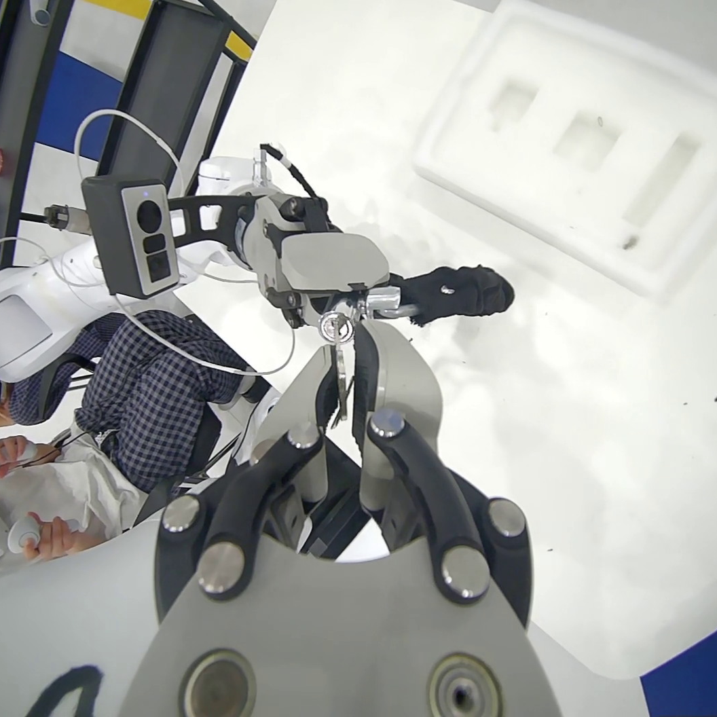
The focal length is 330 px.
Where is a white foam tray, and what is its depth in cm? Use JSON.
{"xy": [614, 150], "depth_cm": 30.8}
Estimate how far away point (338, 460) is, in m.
0.894
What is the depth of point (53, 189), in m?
1.818
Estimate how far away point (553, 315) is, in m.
0.378
